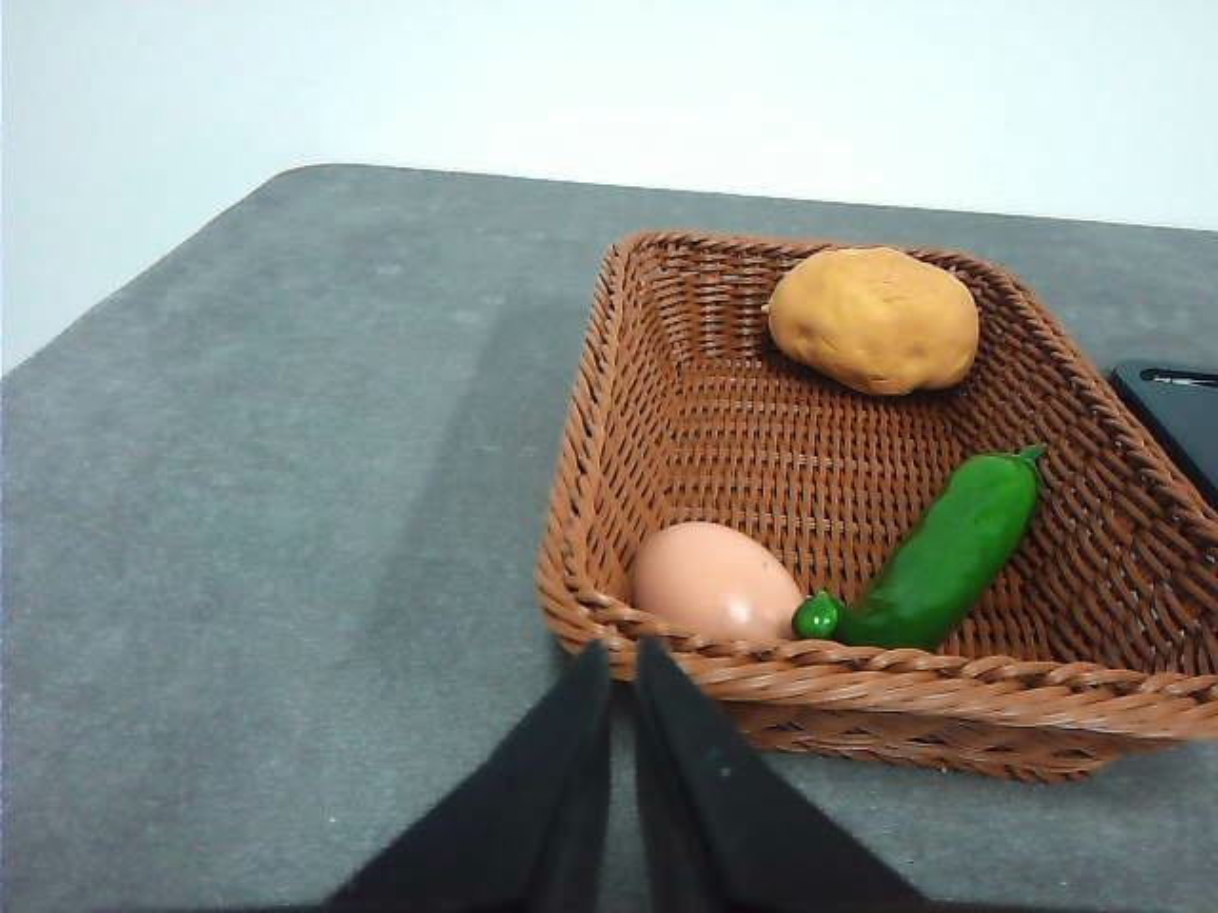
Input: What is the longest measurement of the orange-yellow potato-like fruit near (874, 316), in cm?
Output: Approx. 9.1 cm.
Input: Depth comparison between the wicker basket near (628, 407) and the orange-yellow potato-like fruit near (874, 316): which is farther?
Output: The orange-yellow potato-like fruit.
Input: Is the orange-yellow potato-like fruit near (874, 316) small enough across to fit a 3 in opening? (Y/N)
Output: Y.
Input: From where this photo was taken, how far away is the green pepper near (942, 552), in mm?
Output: Approx. 272 mm.
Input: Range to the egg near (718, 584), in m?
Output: Approx. 0.240 m.
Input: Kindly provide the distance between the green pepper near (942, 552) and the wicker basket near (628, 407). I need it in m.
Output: Approx. 0.118 m.
